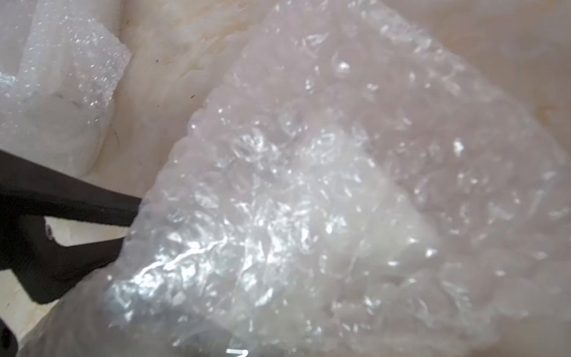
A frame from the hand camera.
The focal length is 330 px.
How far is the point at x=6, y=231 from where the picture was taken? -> 112 millimetres
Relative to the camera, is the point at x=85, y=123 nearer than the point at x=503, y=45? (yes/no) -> no
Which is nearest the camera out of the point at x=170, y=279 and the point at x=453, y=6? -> the point at x=170, y=279
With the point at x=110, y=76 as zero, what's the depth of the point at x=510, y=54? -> -104 millimetres
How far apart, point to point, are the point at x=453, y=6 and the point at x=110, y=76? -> 242 millimetres
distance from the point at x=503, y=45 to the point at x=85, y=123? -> 298 millimetres
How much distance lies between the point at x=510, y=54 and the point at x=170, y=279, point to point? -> 169 millimetres
